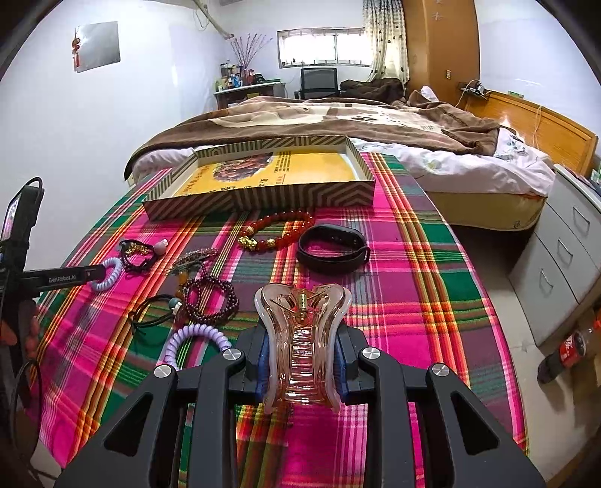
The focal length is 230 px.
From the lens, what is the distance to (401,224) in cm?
24.7

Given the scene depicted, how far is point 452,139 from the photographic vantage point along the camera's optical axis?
2.507ft

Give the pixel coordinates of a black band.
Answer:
(332,248)

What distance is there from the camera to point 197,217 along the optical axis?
0.29m

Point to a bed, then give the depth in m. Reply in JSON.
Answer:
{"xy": [338, 120], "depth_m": 0.897}

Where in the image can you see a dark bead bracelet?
(210,300)

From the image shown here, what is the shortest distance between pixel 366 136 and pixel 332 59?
7.611ft

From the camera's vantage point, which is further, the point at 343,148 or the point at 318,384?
the point at 343,148

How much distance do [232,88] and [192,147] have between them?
6.628ft

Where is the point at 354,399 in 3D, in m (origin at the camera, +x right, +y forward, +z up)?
(0.018, 0.063, -0.048)

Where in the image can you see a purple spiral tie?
(195, 338)

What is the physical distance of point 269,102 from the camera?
1.21m

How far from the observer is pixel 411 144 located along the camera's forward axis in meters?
0.68

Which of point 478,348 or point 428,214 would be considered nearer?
point 478,348

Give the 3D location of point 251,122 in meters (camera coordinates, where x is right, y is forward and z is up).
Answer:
(-0.217, 0.933, 0.597)

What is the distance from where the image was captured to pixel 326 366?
8.2cm

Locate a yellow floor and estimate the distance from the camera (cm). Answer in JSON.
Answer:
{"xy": [263, 176], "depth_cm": 35.6}

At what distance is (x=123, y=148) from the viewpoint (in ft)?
3.78

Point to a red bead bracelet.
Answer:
(280, 235)

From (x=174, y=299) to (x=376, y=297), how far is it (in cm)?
16.7

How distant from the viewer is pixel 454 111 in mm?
1082

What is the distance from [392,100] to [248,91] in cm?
162.9

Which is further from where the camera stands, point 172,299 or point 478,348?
point 172,299
